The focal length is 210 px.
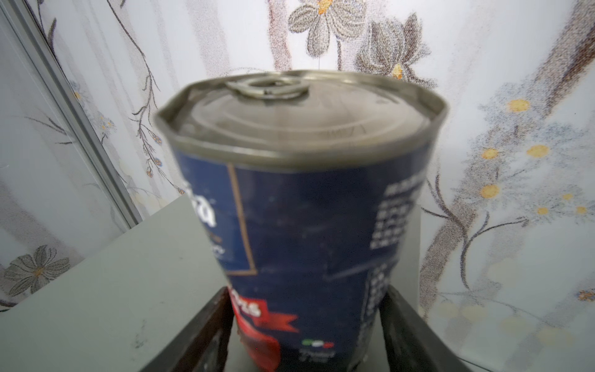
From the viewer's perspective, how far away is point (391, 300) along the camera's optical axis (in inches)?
3.44

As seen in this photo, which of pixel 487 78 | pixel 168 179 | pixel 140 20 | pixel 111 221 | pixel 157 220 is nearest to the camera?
pixel 157 220

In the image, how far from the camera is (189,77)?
35.6 cm

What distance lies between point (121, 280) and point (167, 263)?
2.6 cm

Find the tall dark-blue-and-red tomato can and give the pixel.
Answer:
(299, 209)

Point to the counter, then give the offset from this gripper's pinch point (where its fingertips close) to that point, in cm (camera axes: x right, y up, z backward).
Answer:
[96,290], offset (-12.6, -1.3, -3.3)

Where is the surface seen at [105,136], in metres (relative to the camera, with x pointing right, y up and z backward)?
(-0.506, 0.099, -0.528)

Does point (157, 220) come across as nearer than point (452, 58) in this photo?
Yes

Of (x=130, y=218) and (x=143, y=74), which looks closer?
(x=143, y=74)

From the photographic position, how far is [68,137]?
50.8 centimetres

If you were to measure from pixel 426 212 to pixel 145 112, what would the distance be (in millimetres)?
559

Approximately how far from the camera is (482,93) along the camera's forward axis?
22.6 cm

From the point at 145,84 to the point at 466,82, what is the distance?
0.515 metres

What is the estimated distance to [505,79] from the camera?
0.700 feet

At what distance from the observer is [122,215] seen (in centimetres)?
63.8

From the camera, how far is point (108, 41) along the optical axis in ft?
1.252

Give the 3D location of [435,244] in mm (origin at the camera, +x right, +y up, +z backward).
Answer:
(203, -96, -329)

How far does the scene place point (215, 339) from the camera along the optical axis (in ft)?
0.270

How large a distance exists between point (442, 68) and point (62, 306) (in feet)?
1.170
